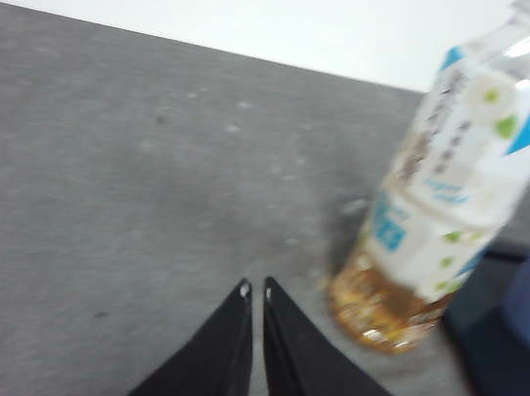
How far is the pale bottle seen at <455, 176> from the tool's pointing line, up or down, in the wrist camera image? Around 0.4 cm up, I think.
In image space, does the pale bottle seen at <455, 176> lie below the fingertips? No.
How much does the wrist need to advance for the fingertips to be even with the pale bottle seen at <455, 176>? Around 8.6 cm forward.
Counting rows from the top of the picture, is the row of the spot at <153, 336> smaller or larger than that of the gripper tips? The row number is larger for the spot at <153, 336>.
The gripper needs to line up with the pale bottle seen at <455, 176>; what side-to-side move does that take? For the pale bottle seen at <455, 176>: 8.9 cm to the right.
